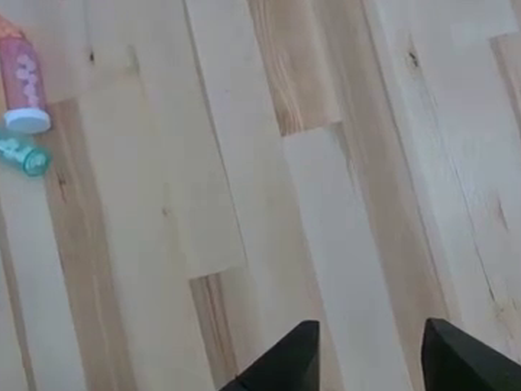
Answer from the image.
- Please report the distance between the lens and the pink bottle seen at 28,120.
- approximately 0.320 meters
